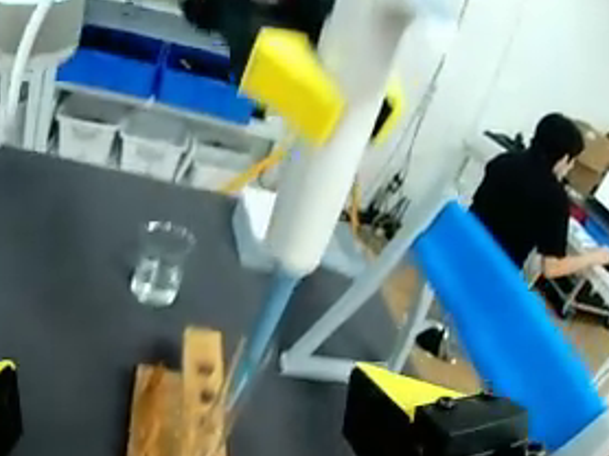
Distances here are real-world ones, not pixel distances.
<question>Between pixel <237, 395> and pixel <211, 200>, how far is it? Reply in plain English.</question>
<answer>In the real scene, pixel <211, 200> and pixel <237, 395> are separated by 22.7 inches, point to point.</answer>
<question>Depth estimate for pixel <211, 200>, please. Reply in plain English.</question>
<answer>Pixel <211, 200> is at a depth of 31.9 inches.</answer>
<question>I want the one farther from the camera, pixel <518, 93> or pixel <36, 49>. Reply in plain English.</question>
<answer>Of pixel <518, 93> and pixel <36, 49>, the camera is farther from pixel <518, 93>.</answer>
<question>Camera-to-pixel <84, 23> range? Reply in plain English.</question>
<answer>The distance from the camera to pixel <84, 23> is 78.7 inches.</answer>
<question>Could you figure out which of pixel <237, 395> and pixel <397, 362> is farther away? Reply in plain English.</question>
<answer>Between pixel <237, 395> and pixel <397, 362>, the object deeper in the scene is pixel <397, 362>.</answer>
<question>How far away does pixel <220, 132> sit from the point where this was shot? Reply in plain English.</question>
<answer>From where the picture was taken, pixel <220, 132> is about 90.6 inches away.</answer>
